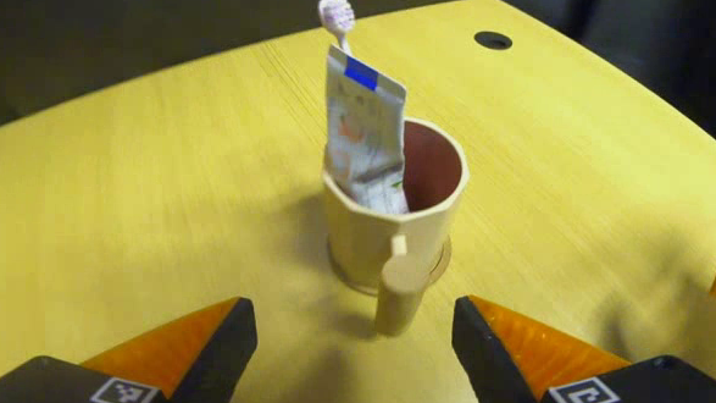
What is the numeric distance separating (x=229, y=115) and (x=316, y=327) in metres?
0.257

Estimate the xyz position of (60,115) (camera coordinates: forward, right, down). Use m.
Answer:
(0.373, -0.373, -0.101)

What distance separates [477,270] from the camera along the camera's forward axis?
0.912ft

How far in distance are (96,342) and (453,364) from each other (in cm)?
24.7

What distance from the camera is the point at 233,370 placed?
4.72 inches

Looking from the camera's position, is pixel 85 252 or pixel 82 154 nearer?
pixel 85 252

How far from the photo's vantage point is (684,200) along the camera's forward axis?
0.999ft

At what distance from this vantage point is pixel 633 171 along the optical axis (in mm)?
337

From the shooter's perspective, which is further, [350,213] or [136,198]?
[136,198]

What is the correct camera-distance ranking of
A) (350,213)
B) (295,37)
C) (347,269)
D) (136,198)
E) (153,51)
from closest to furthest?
(350,213) < (347,269) < (136,198) < (153,51) < (295,37)

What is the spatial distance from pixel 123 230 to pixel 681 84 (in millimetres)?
1209

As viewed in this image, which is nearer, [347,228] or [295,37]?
[347,228]

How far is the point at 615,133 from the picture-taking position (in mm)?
376

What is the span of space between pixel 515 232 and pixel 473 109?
0.170 metres

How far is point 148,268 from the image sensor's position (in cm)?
26.8

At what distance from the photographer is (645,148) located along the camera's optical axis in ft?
1.179

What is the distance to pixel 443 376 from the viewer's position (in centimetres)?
22.7

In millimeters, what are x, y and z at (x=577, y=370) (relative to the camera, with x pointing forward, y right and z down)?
(89, 61, 58)

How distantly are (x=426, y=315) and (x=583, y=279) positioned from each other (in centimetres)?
13.2

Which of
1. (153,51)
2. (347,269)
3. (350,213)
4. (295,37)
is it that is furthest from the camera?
(295,37)

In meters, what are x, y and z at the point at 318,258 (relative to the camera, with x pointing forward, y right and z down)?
(0.284, -0.028, 0.048)

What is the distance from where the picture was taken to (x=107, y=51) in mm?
336

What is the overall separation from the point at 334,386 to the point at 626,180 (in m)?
0.339
